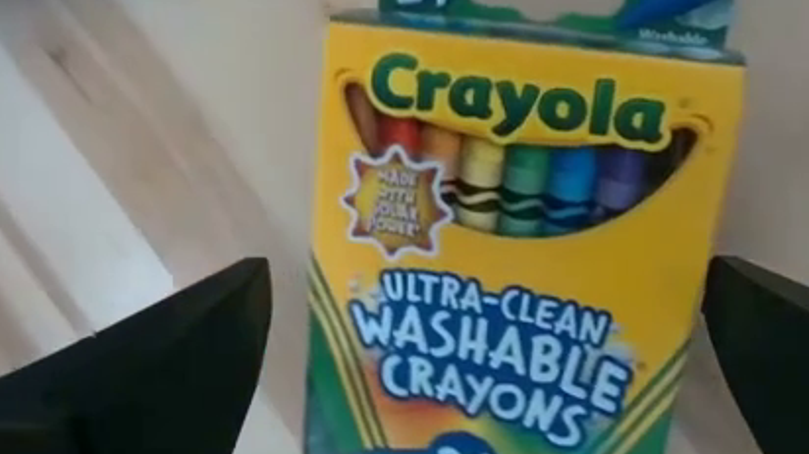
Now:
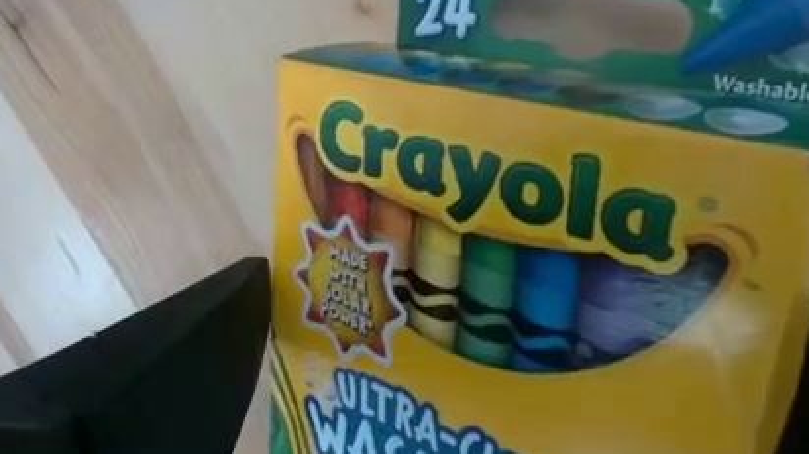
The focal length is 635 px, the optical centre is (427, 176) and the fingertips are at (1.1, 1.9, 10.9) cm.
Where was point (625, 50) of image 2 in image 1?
[574, 13]
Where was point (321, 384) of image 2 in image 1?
[365, 287]
